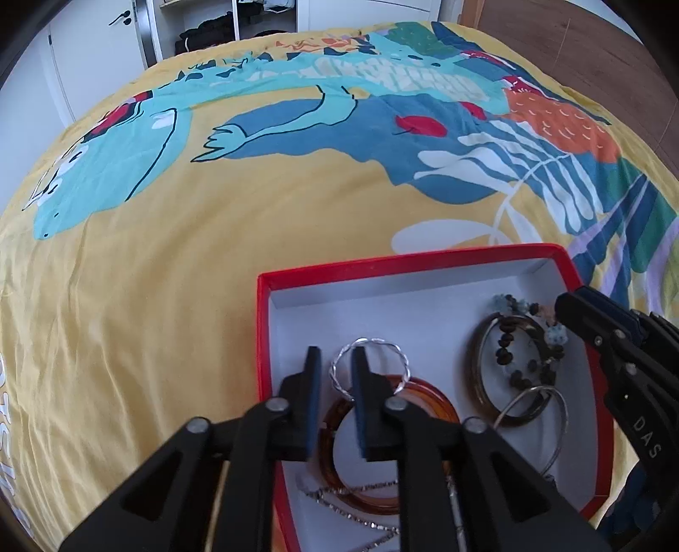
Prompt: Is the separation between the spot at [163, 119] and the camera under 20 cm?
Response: no

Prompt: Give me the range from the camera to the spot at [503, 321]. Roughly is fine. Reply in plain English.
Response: Looks like 13 cm.

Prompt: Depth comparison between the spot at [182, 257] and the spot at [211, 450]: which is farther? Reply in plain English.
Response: The spot at [182, 257] is further away.

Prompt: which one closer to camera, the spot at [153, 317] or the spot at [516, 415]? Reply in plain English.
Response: The spot at [516, 415] is nearer.

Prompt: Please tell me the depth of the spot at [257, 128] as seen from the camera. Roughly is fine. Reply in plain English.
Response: Looks like 23 cm.

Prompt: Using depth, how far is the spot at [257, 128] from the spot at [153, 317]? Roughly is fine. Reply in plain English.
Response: They're about 21 cm apart.

